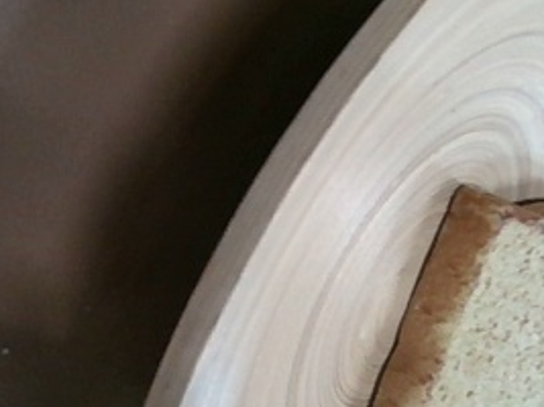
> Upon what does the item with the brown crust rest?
On the pale round plate.
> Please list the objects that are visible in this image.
A slice of bread, a round plate and a dark surface.
> quick q: the plate at 494,108 under 100 millimeters from the cam?
No.
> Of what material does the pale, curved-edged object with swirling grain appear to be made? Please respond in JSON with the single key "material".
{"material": "wood"}
